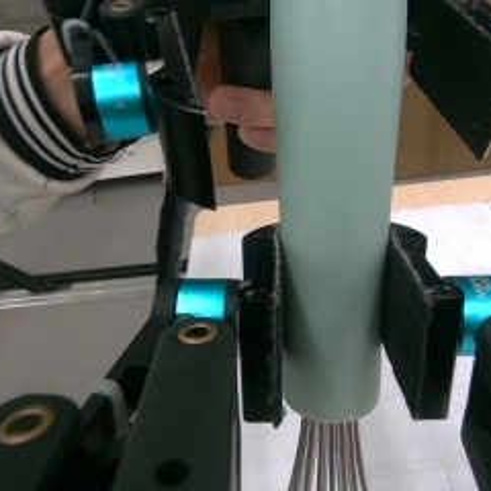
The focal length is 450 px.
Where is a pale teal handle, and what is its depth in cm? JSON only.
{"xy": [336, 35], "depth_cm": 7.3}
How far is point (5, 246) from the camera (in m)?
1.866
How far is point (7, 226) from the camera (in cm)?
27.3
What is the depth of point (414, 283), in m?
0.079
